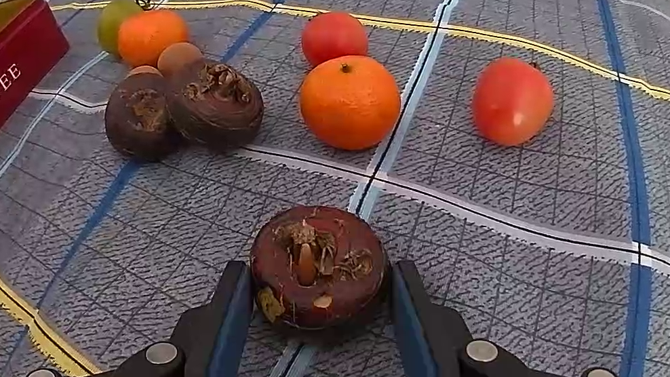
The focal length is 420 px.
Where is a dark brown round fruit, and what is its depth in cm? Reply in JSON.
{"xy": [317, 258], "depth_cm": 11.0}
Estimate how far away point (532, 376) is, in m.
0.07
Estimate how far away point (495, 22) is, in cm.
21.5
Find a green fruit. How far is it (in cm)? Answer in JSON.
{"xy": [117, 11], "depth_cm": 22.5}
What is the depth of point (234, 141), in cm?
16.2
